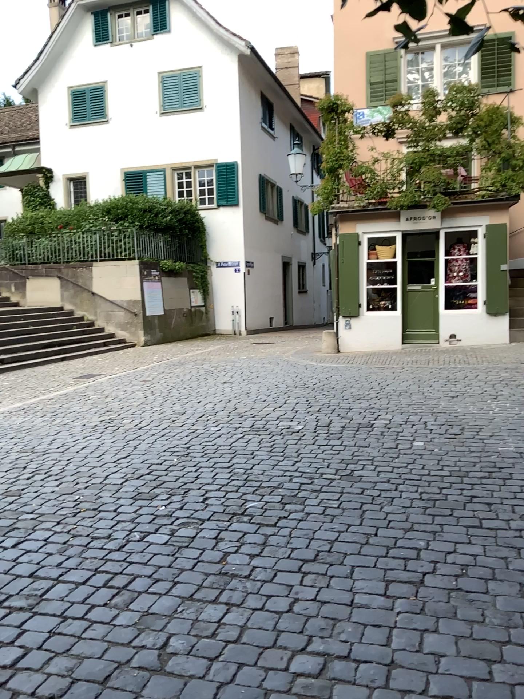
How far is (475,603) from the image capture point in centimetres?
261

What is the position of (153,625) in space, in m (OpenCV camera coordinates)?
(-0.49, 1.23, 2.57)

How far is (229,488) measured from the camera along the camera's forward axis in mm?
4223

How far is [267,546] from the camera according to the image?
329cm

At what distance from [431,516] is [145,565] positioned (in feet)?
5.69

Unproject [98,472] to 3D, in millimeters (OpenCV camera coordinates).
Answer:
(-1335, 1011, 4695)

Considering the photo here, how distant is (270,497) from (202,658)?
1728mm

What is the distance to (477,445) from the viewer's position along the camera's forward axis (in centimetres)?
491

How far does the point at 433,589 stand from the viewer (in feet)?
8.98

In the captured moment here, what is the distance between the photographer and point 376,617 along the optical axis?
2.55 metres

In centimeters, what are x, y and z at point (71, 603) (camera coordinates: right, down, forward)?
(-92, 123, 279)

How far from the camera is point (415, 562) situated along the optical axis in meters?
3.00

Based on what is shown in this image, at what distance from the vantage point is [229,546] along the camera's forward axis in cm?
331

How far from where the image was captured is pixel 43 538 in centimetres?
356

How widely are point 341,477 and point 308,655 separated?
2.07 metres
